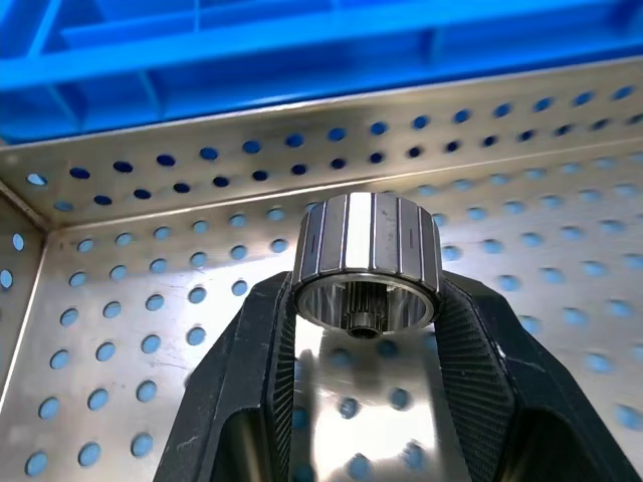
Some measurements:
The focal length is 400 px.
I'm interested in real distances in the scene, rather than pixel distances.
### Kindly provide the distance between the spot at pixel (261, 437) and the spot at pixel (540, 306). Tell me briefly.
~4.0 in

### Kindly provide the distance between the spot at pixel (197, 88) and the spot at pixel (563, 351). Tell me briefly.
~5.3 in

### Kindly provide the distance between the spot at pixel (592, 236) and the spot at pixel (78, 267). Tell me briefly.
~7.1 in

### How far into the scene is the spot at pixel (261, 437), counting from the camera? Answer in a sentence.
It's about 2.3 in away.

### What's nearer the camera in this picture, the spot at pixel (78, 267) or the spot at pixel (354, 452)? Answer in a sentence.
That would be the spot at pixel (354, 452).

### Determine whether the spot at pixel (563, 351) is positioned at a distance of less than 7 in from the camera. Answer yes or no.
Yes.

